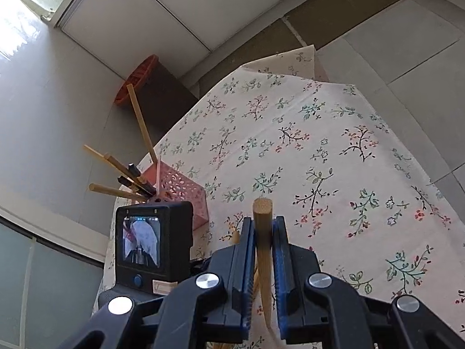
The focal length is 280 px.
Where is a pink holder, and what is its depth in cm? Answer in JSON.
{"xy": [166, 178], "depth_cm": 38.8}
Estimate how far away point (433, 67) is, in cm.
59.7
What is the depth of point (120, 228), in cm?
24.5
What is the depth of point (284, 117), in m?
0.429
